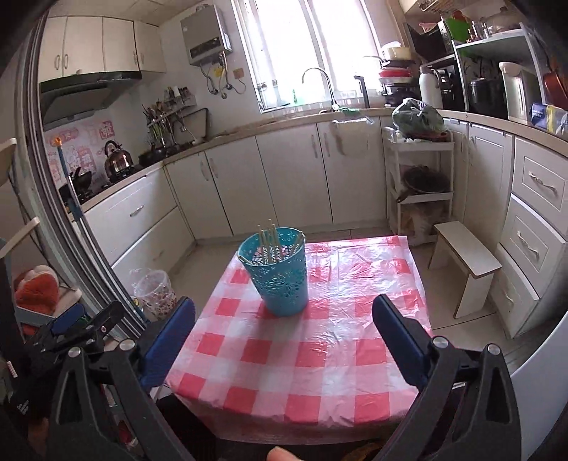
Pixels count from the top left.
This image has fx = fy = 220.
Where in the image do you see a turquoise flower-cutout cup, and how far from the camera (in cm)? x=276, y=271, 37.9 centimeters
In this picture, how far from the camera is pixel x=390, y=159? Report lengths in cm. 108.2 centimeters.
